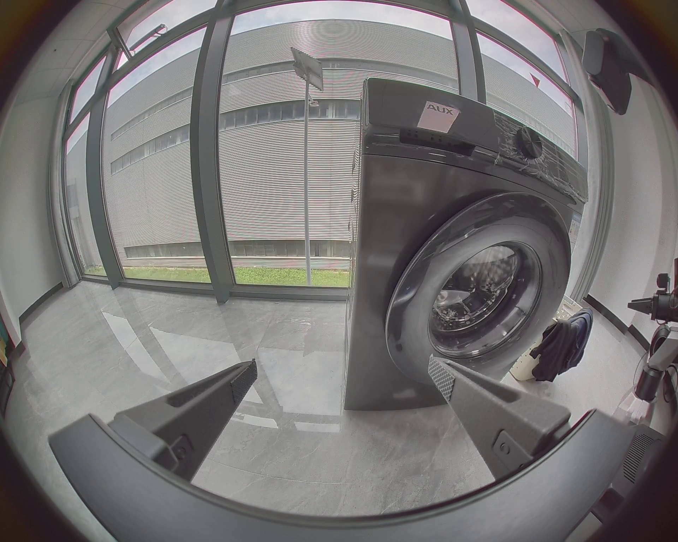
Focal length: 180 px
From the lens, point <304, 121> is about 79.2 cm away.
From the lens, point <463, 199> is about 24.5 cm away.
From the lens, point <319, 271> is about 116.7 cm away.
From the lens, point <406, 214> is about 26.3 cm away.
From the lens, point <332, 398> is about 58.2 cm away.
From the lens, point <267, 153> is about 86.2 cm away.
Looking through the camera, point <418, 354> is about 35.6 cm away.
